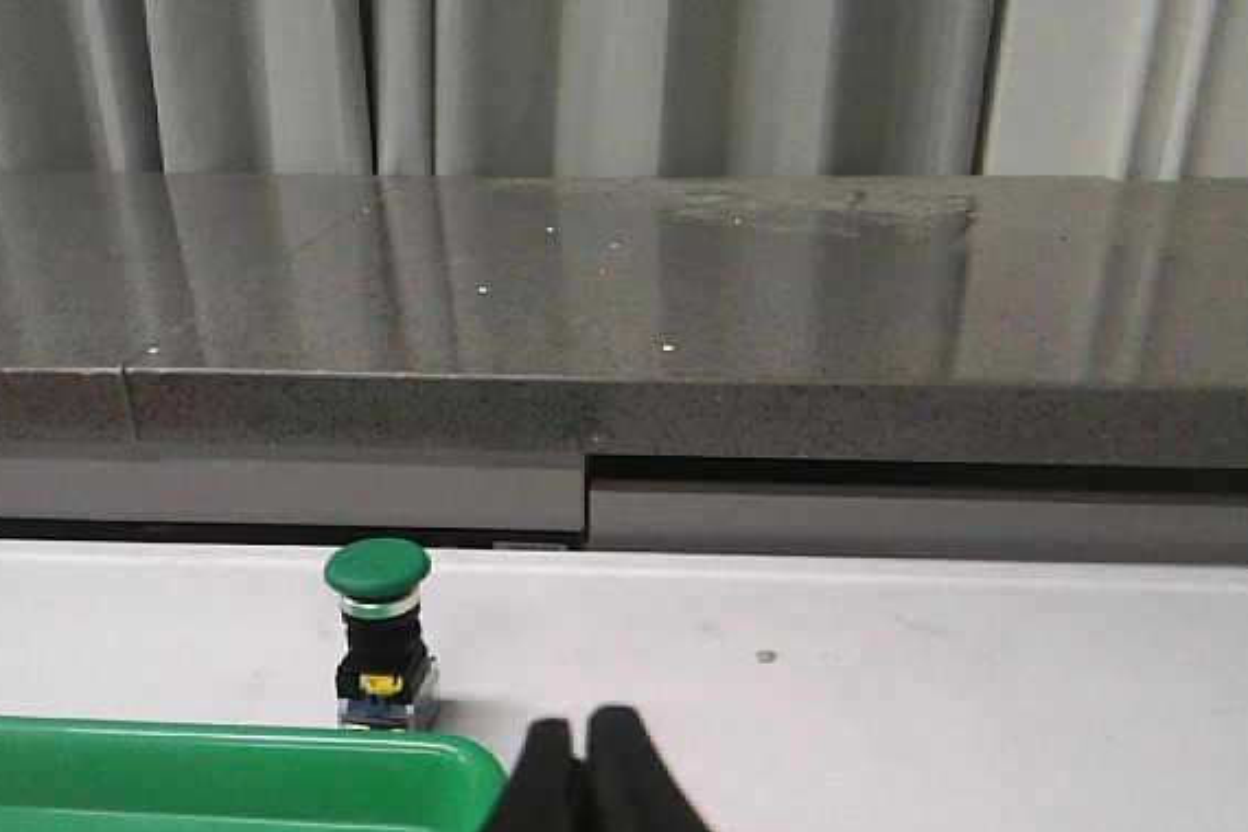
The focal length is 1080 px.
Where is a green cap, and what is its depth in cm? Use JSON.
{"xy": [384, 568], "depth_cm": 38.9}
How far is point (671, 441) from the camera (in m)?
0.520
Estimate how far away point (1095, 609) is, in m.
0.504
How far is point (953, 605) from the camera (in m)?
0.510
